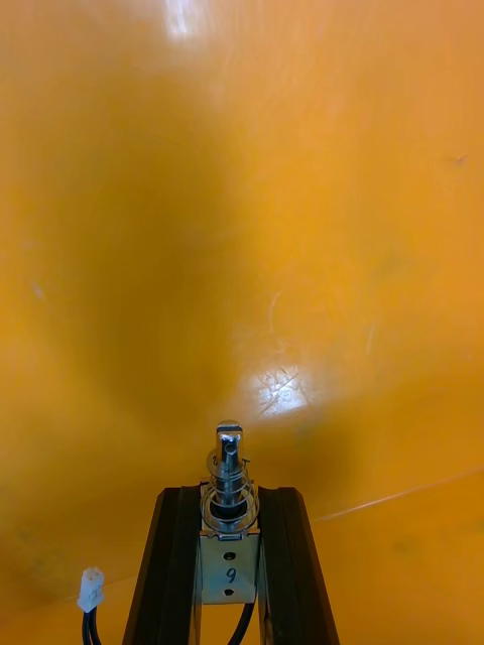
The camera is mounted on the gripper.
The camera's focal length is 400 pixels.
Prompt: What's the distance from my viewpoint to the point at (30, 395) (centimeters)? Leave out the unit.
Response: 11.0

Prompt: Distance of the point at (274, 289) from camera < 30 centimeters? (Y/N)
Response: Y

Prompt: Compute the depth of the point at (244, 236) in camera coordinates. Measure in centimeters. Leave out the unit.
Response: 9.8

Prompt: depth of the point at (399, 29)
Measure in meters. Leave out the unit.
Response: 0.082

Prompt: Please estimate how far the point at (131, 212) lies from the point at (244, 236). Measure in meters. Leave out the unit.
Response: 0.027

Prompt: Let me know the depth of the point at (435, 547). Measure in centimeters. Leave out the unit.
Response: 14.1

